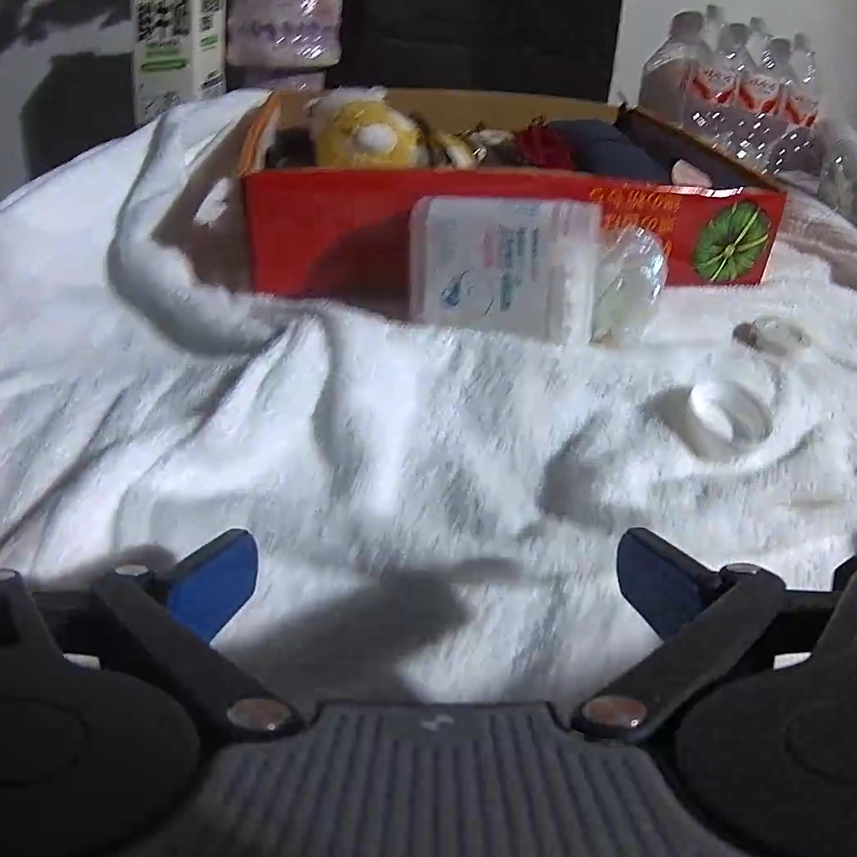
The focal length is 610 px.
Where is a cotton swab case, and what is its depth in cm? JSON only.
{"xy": [495, 264], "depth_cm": 25.0}
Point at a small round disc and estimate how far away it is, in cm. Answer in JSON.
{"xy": [773, 333], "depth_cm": 31.0}
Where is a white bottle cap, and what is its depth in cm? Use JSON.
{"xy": [724, 415], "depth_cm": 25.1}
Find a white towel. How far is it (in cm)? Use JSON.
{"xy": [364, 427], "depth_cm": 22.1}
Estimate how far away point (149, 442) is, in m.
0.19
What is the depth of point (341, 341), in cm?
23.7
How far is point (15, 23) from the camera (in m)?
0.55
